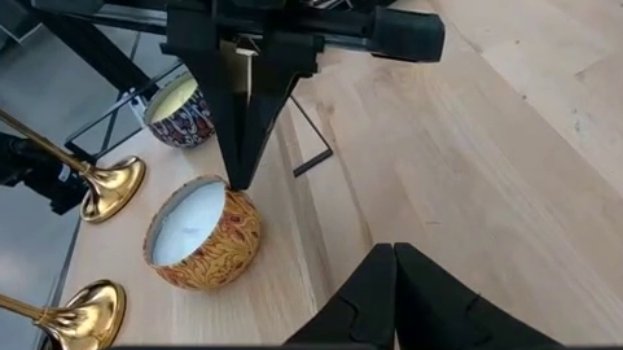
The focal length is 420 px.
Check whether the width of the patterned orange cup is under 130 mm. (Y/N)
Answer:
Y
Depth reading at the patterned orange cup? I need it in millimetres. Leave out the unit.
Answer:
212
